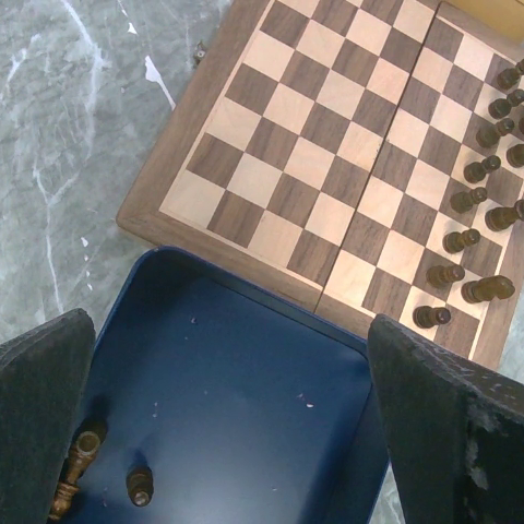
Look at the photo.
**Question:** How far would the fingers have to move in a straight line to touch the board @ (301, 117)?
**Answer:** 23.1 cm

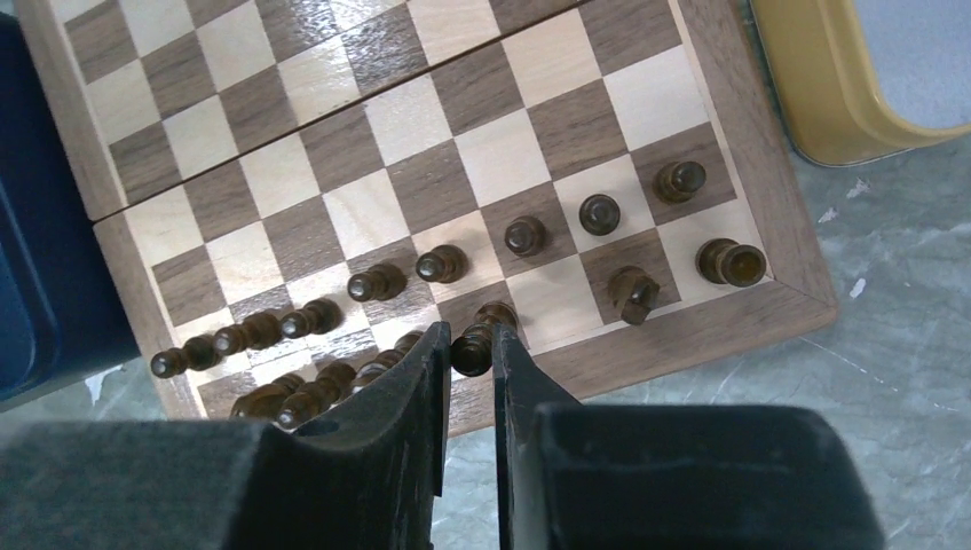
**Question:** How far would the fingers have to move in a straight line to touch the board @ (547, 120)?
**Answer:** 9.2 cm

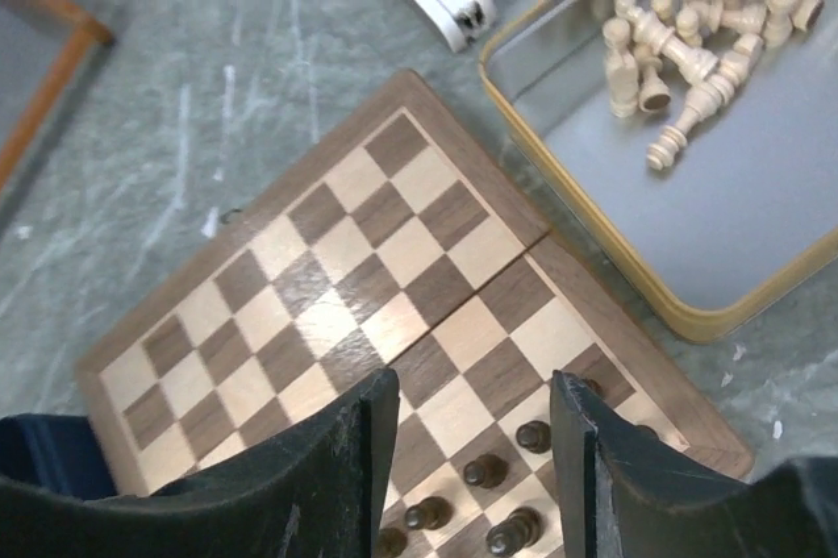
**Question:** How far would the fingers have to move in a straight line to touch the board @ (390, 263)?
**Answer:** 17.8 cm

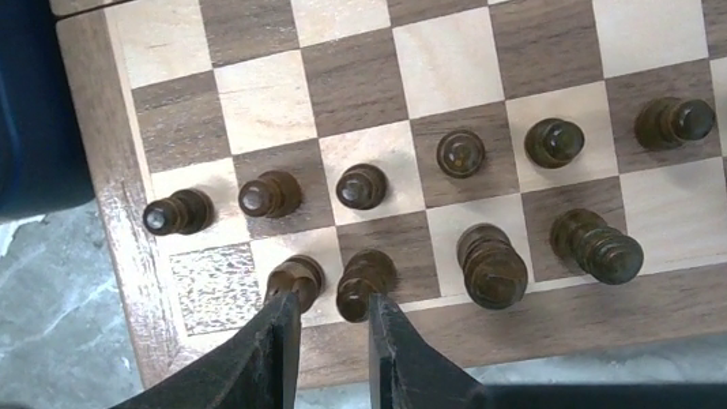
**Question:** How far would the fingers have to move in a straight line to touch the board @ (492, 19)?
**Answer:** 10.4 cm

